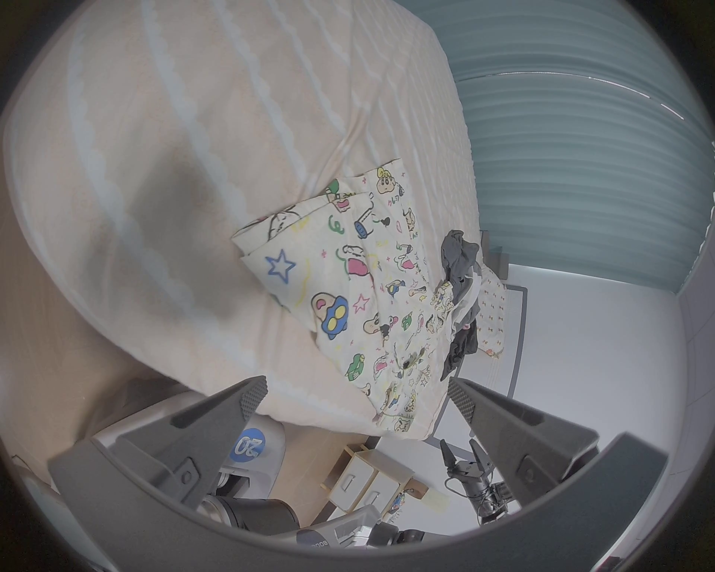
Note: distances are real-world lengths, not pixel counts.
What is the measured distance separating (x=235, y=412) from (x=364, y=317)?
0.643 feet

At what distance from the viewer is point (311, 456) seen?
33.32 inches

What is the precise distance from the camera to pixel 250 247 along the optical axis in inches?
5.24

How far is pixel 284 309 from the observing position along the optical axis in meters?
0.182

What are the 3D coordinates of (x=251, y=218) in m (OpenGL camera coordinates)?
(-0.088, 0.057, -0.145)

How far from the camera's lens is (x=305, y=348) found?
20.9 centimetres

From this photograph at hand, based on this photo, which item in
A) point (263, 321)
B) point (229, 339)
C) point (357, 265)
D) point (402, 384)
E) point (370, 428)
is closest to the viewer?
point (229, 339)

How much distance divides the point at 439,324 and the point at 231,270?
575mm

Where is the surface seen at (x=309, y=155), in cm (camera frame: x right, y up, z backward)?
(-4.9, 13.6, -17.5)

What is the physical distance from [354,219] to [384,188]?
0.396 feet

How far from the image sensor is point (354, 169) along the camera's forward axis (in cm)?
22.8

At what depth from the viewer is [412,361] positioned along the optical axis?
0.476 metres

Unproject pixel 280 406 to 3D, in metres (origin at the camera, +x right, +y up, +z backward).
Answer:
(-0.090, -0.142, -0.197)

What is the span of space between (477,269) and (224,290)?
32.57 inches

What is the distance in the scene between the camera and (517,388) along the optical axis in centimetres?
101.3

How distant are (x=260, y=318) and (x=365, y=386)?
0.701ft

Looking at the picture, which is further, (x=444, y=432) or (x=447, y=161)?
(x=444, y=432)

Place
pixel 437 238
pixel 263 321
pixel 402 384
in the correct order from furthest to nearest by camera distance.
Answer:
pixel 437 238
pixel 402 384
pixel 263 321

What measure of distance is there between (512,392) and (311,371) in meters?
1.531

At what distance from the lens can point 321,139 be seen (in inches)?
7.06

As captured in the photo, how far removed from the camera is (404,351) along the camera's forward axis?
1.368 feet

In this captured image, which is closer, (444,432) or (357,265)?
(357,265)

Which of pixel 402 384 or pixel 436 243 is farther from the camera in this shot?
pixel 436 243
